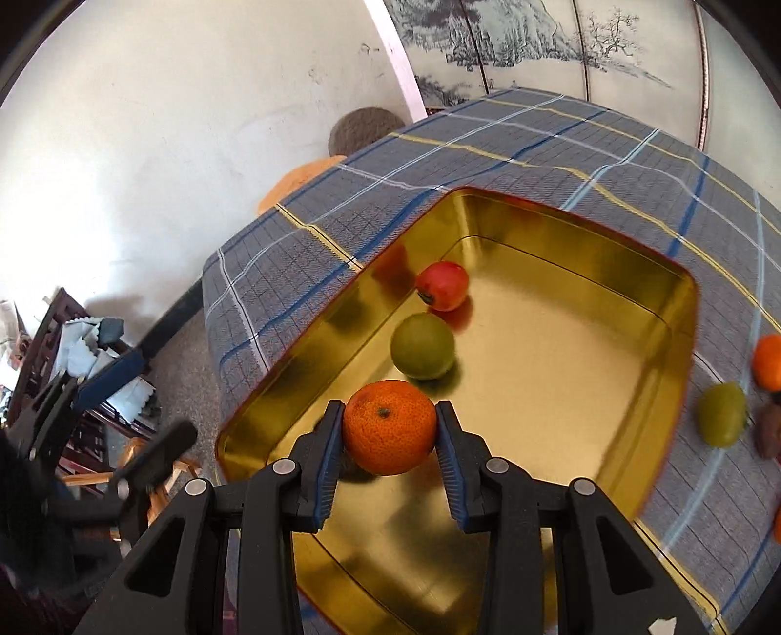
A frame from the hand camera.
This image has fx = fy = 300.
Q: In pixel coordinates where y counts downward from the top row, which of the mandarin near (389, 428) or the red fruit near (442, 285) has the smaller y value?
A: The red fruit
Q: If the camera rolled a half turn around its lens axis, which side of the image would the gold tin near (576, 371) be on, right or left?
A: Left
